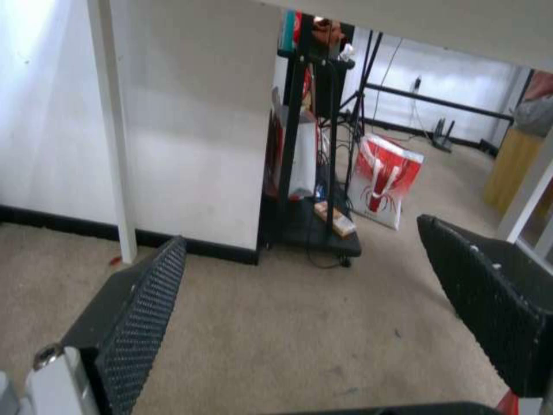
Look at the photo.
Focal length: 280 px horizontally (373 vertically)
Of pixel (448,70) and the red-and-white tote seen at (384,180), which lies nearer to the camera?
The red-and-white tote seen at (384,180) is nearer.

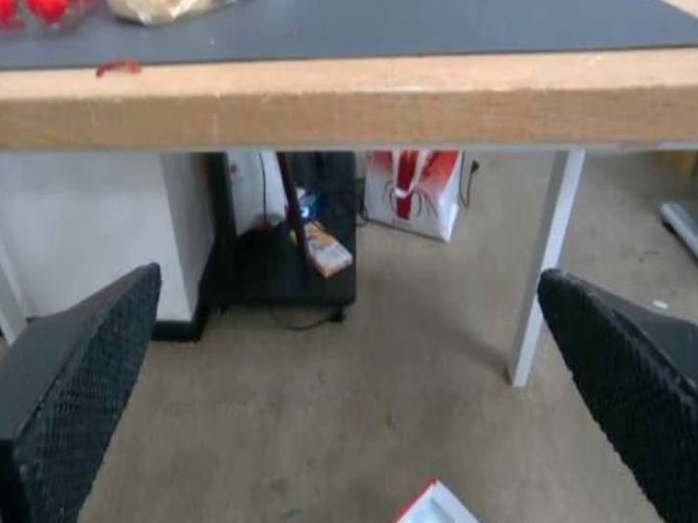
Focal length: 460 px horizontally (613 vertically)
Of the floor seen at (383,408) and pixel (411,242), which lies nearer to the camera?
The floor seen at (383,408) is nearer.

